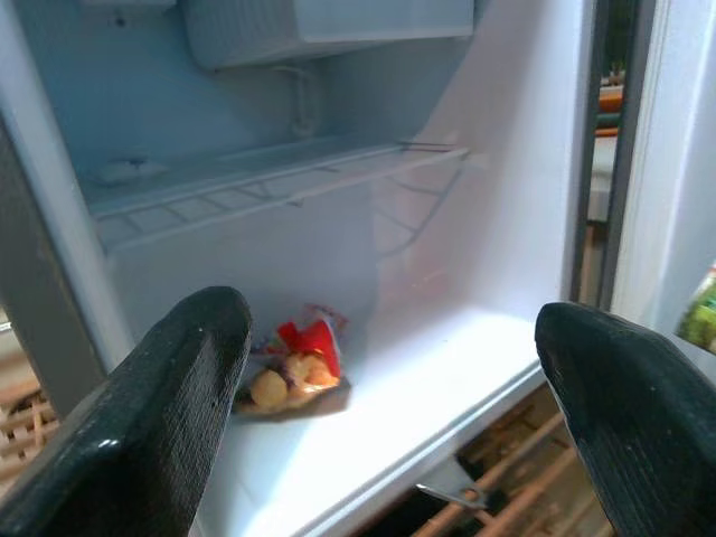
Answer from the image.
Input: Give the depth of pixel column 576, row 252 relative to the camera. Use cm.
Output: 40.7 cm
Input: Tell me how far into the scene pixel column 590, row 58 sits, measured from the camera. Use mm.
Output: 343 mm
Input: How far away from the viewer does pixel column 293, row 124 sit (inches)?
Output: 22.7 in
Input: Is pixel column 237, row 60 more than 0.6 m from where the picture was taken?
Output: Nope
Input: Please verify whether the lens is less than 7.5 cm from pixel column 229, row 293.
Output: Nope
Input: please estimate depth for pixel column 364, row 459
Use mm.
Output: 349 mm
